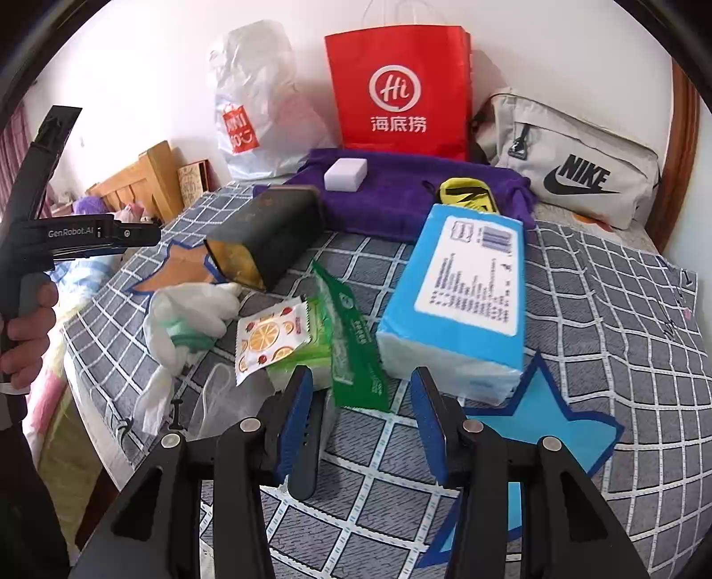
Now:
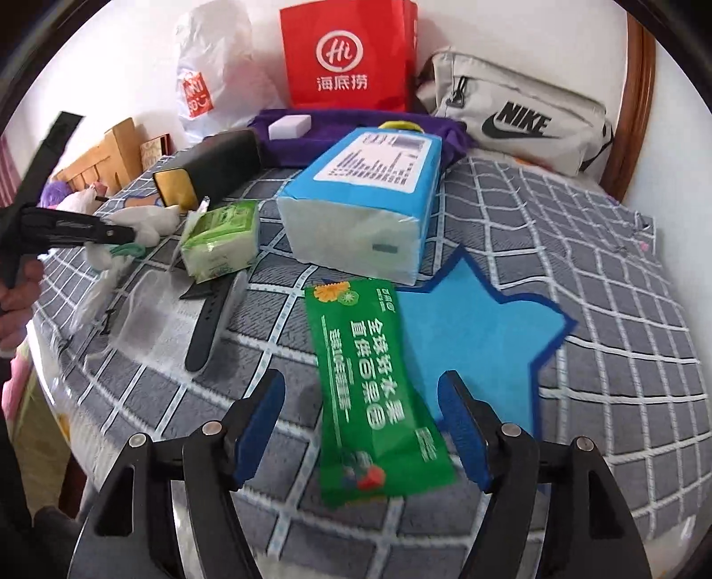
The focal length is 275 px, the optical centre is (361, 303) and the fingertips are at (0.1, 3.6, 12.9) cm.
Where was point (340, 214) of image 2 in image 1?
[446, 358]
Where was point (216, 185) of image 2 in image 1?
[279, 258]
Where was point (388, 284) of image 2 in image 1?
[476, 407]
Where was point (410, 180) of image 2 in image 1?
[511, 313]
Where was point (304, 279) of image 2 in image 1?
[399, 403]
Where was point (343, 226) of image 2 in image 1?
[445, 365]
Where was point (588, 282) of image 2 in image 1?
[638, 378]
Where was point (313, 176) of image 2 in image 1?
[413, 302]
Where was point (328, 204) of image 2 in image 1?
[436, 350]
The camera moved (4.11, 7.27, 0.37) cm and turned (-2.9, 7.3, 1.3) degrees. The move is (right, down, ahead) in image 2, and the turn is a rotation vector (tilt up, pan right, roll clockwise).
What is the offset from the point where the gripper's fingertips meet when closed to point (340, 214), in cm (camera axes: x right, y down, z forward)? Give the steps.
Match in image 1: (446, 358)
Lens distortion: small
With the camera's turn undone = (446, 358) rotated by (2.9, -7.3, -1.3) degrees = (409, 341)
Parallax in y = 341 - 214 = 127 px
Pixels from centre = 341 - 303 = 38 px
Depth = (focal length * move down - pixels from centre * move ahead) / parallax = (275 * 7.27 - 38 * 0.37) / 127 = (1999.25 - 14.06) / 127 = 1985.19 / 127 = 15.6 cm
Right of the camera ~ -1.3 cm
Down from the camera ~ -5.3 cm
From the fingertips = (right, down, depth) - fingertips = (-1.3, -5.3, 15.6) - (0.1, 3.6, 12.9) = (-1.4, -8.9, 2.7) cm
Between the fingers? no
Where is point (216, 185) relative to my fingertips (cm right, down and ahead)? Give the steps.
Match in image 1: (279, 258)
Lens distortion: too large to triangulate
Depth by eye ~ 24.8 cm
Right of the camera ~ -15.8 cm
Down from the camera ~ -12.8 cm
From the fingertips = (right, down, depth) - fingertips = (-15.8, -12.8, 24.8) - (0.1, 3.6, 12.9) = (-15.9, -16.4, 11.9) cm
Between the fingers? no
